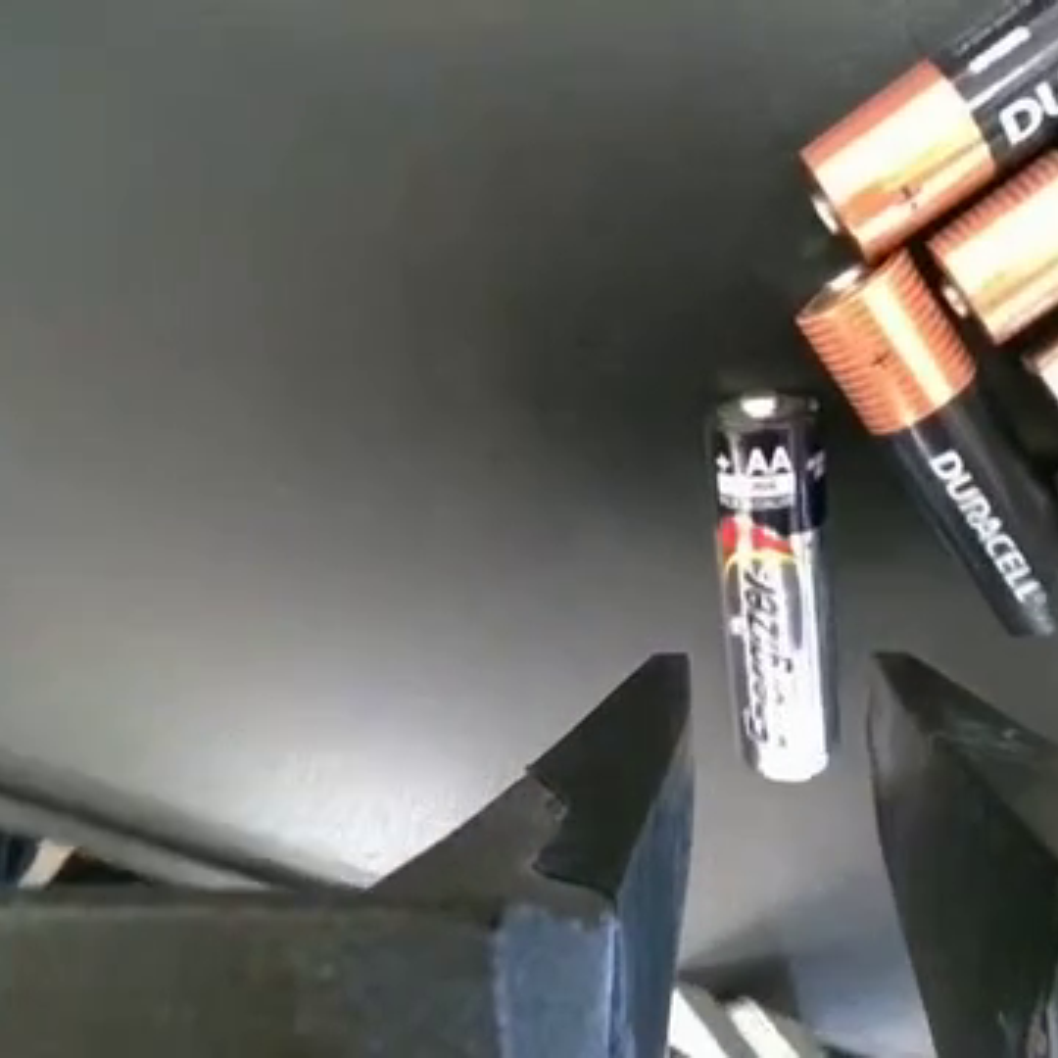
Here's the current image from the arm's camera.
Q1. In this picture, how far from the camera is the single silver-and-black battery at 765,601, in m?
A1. 0.120

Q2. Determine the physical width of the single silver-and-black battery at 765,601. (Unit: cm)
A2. 1.3

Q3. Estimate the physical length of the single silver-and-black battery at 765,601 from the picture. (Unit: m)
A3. 0.052

